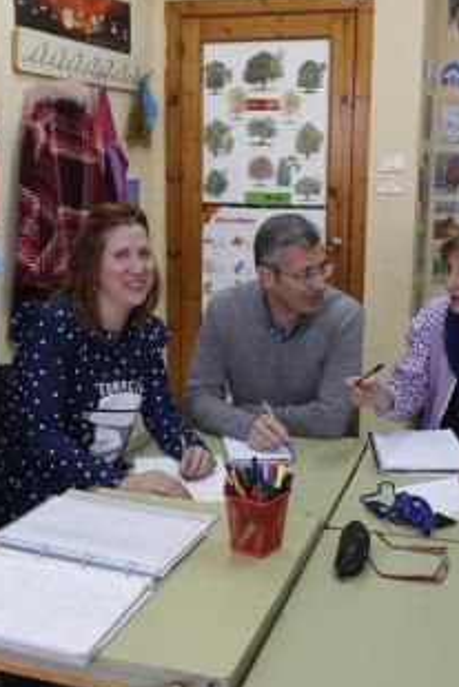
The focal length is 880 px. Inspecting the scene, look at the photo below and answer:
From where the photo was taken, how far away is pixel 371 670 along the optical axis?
1.24 metres

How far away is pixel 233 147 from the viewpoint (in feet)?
14.2

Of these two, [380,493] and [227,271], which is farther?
[227,271]

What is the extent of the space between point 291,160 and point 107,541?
3.00 metres

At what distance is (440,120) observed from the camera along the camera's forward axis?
4.45 m

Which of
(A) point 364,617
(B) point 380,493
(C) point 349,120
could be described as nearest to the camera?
(A) point 364,617

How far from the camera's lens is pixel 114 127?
3.91 meters

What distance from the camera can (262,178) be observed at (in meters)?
4.31

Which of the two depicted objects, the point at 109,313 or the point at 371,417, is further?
the point at 371,417

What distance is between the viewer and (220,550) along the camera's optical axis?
1.56 meters

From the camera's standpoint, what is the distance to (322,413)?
2.38m

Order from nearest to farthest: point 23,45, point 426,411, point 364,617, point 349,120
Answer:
1. point 364,617
2. point 426,411
3. point 23,45
4. point 349,120

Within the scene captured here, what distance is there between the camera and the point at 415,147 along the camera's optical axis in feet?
13.2

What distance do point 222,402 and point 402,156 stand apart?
6.78 ft

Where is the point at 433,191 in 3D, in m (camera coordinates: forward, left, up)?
(4.53, -1.06, 0.79)

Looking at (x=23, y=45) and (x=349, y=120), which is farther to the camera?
(x=349, y=120)

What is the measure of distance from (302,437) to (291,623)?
3.21ft

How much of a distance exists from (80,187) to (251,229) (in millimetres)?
1118

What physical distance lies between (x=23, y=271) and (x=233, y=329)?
1.09 m

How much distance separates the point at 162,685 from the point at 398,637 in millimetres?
364

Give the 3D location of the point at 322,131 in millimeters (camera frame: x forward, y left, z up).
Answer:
(4190, -446, 1008)

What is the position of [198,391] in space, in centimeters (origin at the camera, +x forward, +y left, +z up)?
(250, 9, -13)

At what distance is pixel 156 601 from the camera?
4.53 feet
